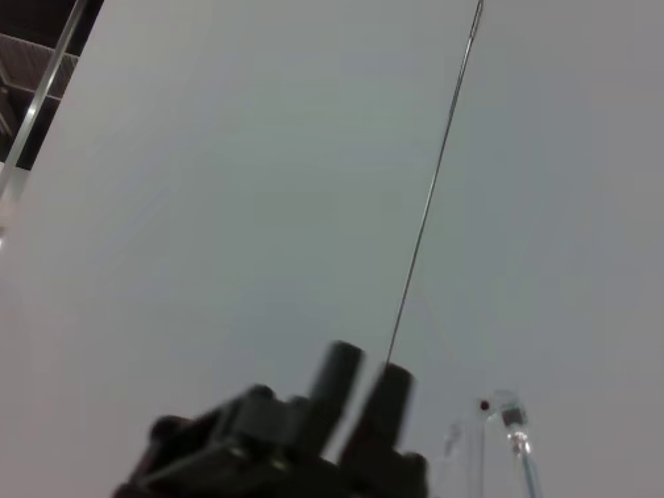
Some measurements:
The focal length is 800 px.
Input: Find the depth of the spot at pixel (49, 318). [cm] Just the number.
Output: 77.6
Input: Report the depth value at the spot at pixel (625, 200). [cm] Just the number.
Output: 84.4
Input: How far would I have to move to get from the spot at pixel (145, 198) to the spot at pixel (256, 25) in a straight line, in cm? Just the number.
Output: 22.9
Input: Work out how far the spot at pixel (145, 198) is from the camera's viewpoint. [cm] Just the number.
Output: 81.1
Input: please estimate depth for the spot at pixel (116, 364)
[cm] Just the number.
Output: 77.0
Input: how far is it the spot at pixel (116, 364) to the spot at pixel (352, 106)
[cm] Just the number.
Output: 36.0
